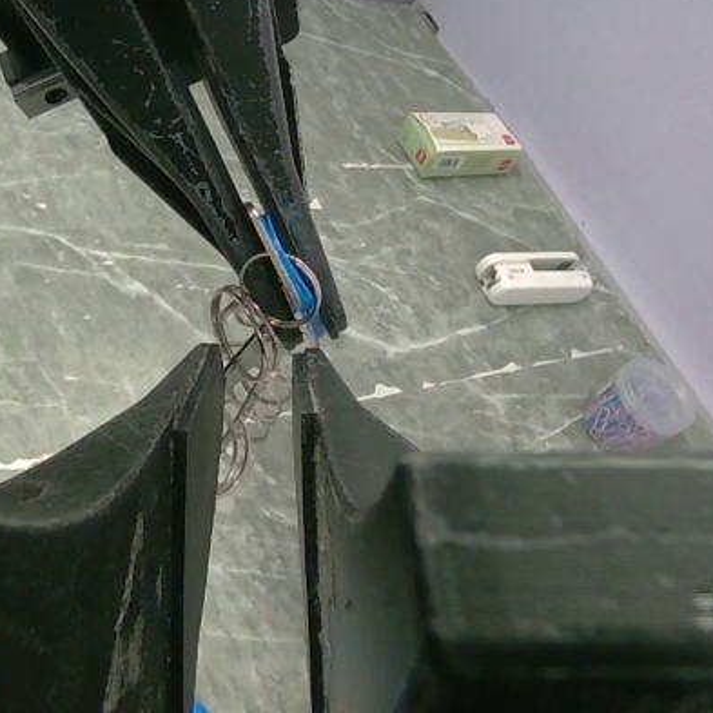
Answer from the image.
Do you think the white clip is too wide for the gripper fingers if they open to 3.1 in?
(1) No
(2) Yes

1

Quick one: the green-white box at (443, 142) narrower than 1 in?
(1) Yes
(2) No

2

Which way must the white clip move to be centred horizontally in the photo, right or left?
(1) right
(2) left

2

